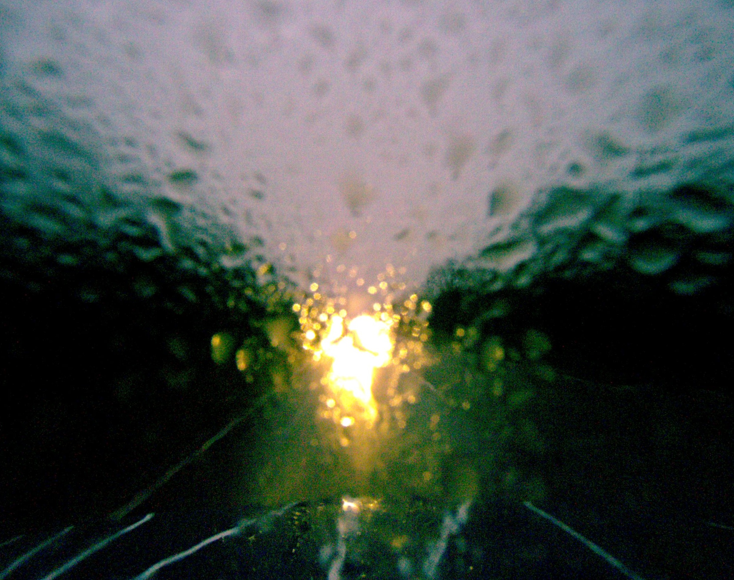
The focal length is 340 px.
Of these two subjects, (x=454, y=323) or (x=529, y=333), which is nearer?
(x=529, y=333)

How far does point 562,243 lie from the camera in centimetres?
2043

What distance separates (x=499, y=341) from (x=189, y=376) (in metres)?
18.6

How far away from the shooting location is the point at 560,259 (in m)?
20.8

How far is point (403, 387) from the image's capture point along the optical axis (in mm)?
8760

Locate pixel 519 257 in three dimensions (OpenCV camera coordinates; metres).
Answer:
(9.30, -1.89, 21.63)

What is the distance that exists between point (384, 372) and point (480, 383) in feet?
11.3

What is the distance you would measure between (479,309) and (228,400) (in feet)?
84.9

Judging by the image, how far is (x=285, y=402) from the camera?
7458 millimetres

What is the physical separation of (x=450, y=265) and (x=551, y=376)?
126ft

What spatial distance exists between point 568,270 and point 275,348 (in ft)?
73.3

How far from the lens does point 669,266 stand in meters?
14.0

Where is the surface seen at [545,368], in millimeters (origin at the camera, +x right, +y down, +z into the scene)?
(6184, 2748, 11839)

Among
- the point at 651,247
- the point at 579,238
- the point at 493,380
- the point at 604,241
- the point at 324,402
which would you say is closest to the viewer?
the point at 324,402

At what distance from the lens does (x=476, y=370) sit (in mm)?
11673

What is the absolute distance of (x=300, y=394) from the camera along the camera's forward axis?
8.26 meters

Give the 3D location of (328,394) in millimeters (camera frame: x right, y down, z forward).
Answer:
(-979, 2607, 8180)

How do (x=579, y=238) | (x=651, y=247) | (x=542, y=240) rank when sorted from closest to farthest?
1. (x=651, y=247)
2. (x=579, y=238)
3. (x=542, y=240)

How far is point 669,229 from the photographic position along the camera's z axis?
12393 mm

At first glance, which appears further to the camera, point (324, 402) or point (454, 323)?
point (454, 323)

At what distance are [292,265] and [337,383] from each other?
109ft

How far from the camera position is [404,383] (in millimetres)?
9174

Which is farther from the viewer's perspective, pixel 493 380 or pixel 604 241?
pixel 604 241
